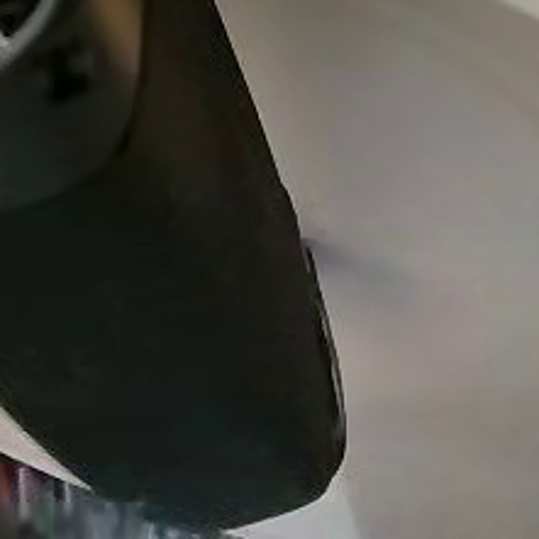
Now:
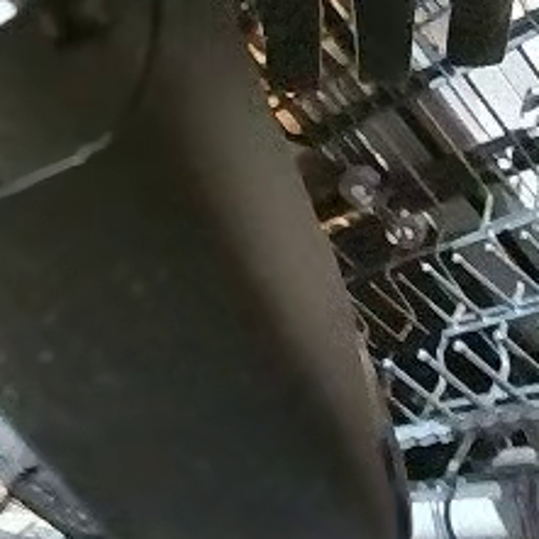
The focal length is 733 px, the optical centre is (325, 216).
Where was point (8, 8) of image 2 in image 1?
moved
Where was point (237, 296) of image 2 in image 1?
on the gripper
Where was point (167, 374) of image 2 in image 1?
on the gripper
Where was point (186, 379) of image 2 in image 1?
on the gripper
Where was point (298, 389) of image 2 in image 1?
on the gripper
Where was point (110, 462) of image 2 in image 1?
on the gripper
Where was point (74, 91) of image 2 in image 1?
on the gripper
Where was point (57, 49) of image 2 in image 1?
on the gripper
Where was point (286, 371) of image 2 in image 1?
on the gripper
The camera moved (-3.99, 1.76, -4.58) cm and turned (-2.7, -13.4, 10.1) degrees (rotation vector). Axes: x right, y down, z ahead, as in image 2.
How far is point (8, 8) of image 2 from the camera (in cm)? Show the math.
In image 1: it moved, so can't triangulate
Estimated depth: about 4.9 cm
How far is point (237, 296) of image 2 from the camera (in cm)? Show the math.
In image 1: it moves with the camera, so can't triangulate
Estimated depth: about 6.8 cm
